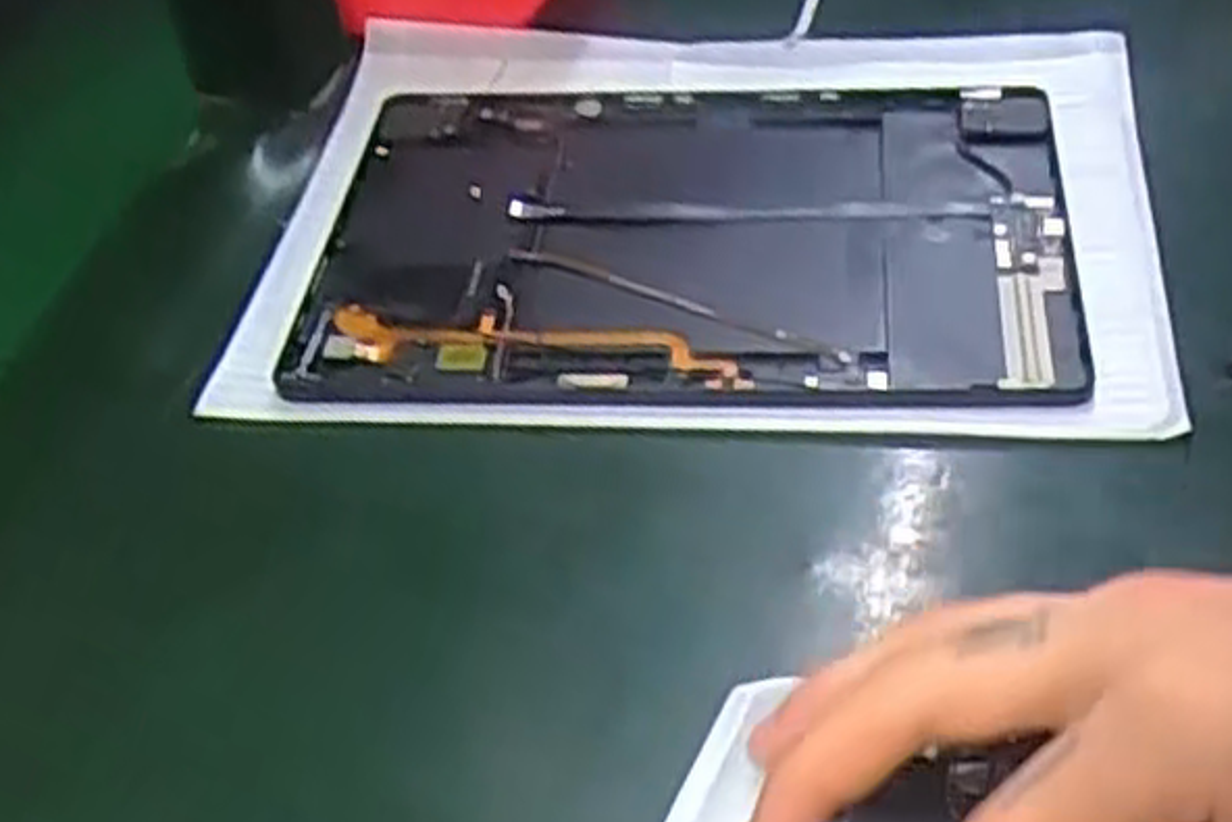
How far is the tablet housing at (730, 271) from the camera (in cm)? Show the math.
Edge pixels: (318, 260), (1074, 260)
Actual size ~ 24.2 cm
Apparent size = 1074 - 318 = 756 px
Focal length ~ 1460 px
Distance from the camera = focal length * actual size / apparent size = 1460 * 24.2 / 756 = 46.7 cm
